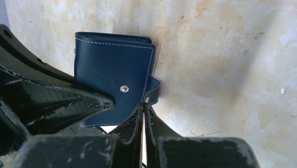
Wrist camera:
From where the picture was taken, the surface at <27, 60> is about 5.3 in away.
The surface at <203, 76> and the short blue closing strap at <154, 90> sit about 2.0 in from each other.
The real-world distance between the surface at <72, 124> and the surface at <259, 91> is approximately 6.6 in.
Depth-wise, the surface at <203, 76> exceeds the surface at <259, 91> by 0.9 in.
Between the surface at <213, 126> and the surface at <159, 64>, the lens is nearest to the surface at <213, 126>.
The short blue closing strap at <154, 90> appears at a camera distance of 6.2 in.
